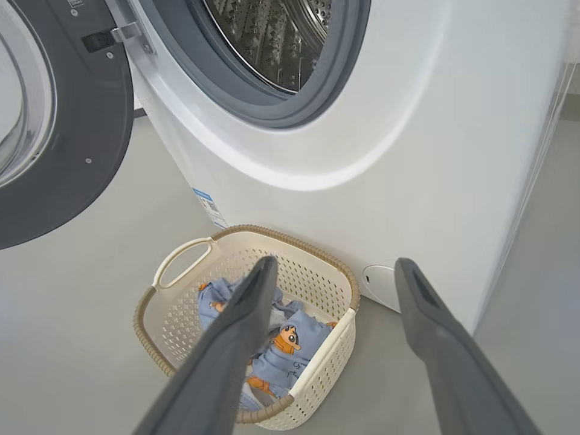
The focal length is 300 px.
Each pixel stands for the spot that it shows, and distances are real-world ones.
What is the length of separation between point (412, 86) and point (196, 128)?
34.8cm

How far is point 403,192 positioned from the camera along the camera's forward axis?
0.26m

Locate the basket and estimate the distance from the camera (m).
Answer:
[182, 313], 0.474 m

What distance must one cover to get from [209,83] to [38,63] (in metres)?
0.20

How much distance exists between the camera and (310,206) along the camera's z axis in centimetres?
38.4

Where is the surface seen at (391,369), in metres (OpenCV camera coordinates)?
(0.133, 0.201, 0.379)

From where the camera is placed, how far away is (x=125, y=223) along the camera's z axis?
2.762ft

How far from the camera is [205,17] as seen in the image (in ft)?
1.28

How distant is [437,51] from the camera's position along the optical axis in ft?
0.57

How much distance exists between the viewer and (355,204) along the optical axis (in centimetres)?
32.1

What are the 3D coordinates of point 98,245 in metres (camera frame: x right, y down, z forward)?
(-0.471, 0.070, 0.788)

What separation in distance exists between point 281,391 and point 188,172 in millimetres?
433

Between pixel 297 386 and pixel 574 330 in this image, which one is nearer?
pixel 297 386

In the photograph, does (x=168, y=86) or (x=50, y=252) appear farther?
(x=50, y=252)

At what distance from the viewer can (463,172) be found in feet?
0.69

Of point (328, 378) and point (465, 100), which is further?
point (328, 378)

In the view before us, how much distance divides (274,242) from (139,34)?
33.6 centimetres

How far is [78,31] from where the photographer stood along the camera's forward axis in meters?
0.38
